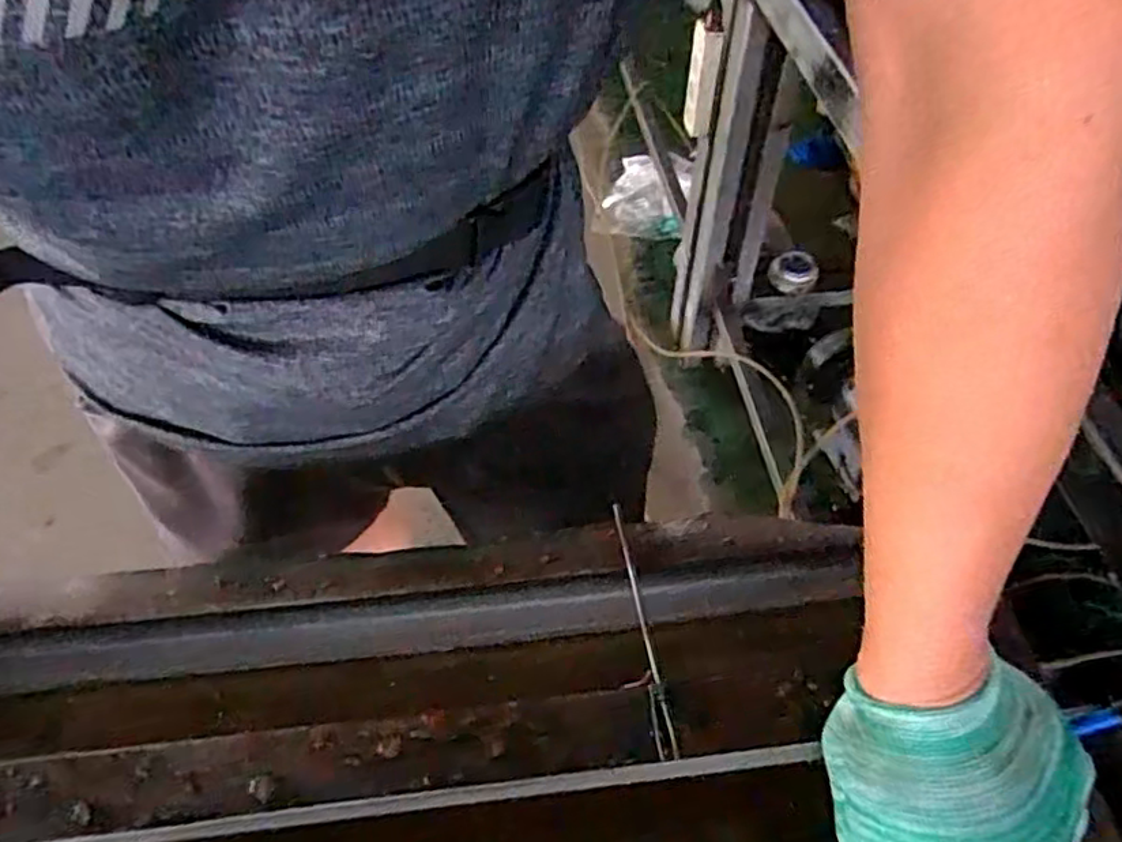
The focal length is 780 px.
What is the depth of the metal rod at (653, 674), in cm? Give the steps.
Endpoints: (619, 506), (668, 761)
Actual span: about 14.7 cm
Span in the image = sqrt((668 - 619)^2 + (761 - 506)^2) = 260 px
Distance = focal length * actual span / span in the image = 780 * 14.7 / 260 = 44.1 cm
